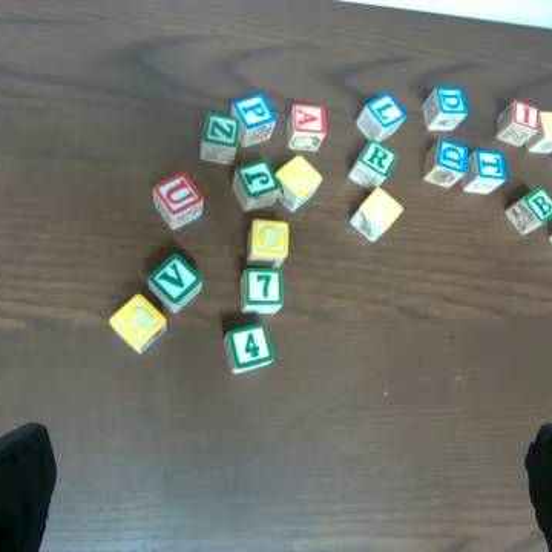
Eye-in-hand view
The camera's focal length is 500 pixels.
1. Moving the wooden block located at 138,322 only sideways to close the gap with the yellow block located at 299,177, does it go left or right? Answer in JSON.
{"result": "right"}
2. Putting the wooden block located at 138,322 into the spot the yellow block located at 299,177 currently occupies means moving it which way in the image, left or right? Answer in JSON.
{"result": "right"}
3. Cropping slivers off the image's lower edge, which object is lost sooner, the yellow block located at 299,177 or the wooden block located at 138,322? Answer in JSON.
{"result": "the wooden block"}
